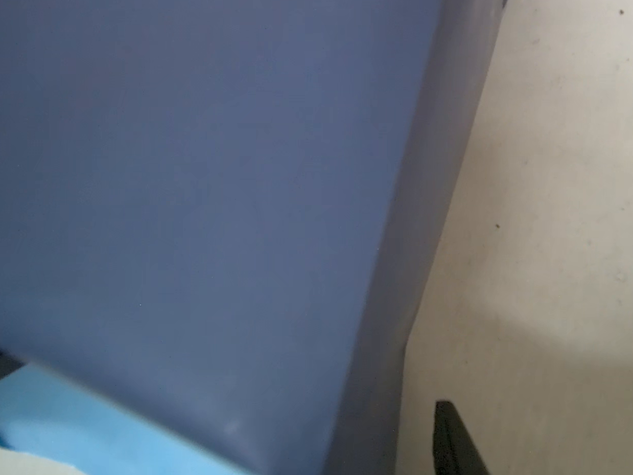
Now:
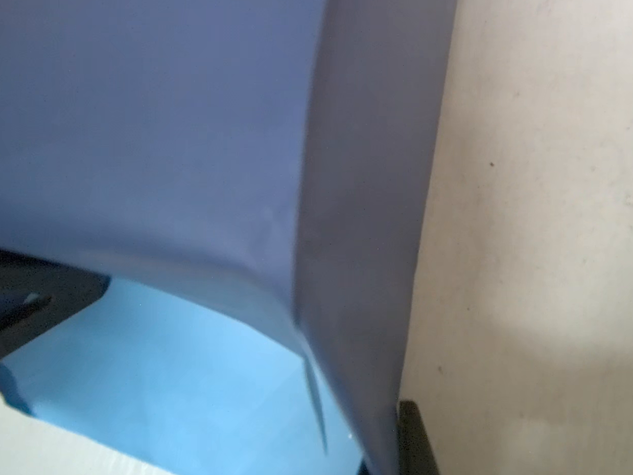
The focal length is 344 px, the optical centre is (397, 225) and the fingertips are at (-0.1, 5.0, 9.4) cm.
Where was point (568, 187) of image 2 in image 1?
[566, 257]
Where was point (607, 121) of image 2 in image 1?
[605, 200]
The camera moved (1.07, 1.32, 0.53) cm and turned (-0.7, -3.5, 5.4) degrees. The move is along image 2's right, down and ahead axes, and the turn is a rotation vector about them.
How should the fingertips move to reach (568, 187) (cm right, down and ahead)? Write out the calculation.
Same point in image 1: (566, 257)
Lens distortion: small, but non-square pixels can throw off triangulation
Depth by eye: about 10.0 cm
Right of the camera = (x - centre x) * depth / focal length = (568 - 397) * 10.0 / 344 = 5.0 cm
Down from the camera = (y - centre y) * depth / focal length = (187 - 225) * 10.0 / 344 = -1.1 cm
From the fingertips = (right, down, depth) - fingertips = (5.0, -1.1, 10.0) - (-0.1, 5.0, 9.4) = (5.1, -6.1, 0.6) cm
Would closing now pinch that exact spot? no
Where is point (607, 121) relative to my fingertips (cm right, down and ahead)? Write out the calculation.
Same point in image 1: (605, 200)
Lens distortion: small, but non-square pixels can throw off triangulation
Depth by eye: about 10.1 cm
Right of the camera: about 6.2 cm
Down from the camera: about -2.9 cm
From the fingertips = (right, down, depth) - fingertips = (6.2, -2.9, 10.1) - (-0.1, 5.0, 9.4) = (6.3, -7.9, 0.7) cm
Would closing now pinch that exact spot? no
